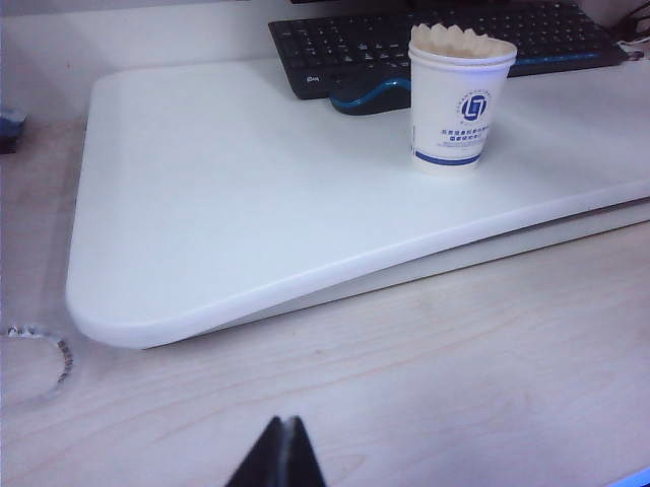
How far apart sideways are the gripper tips and the cup at [454, 90], and in what direction? 8.7cm right
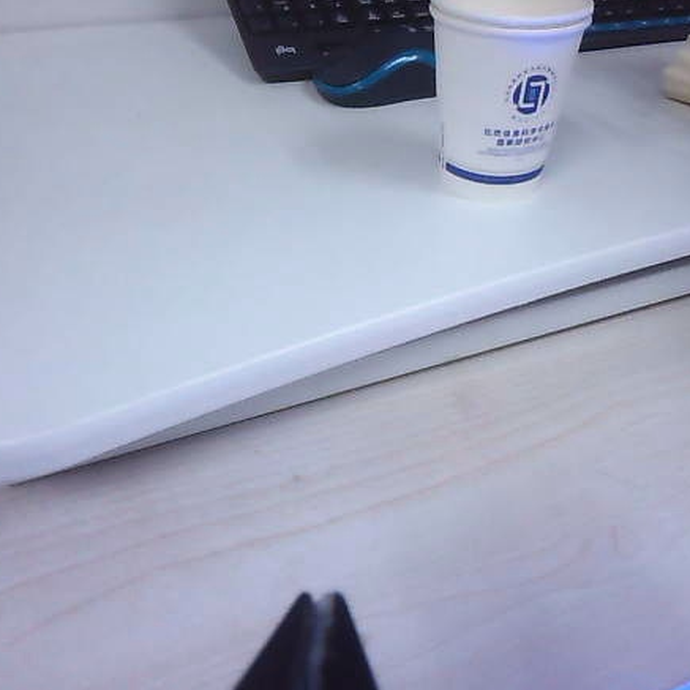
How far apart sideways are the gripper tips and the cup at [509, 35], and in what direction? 5.4cm right
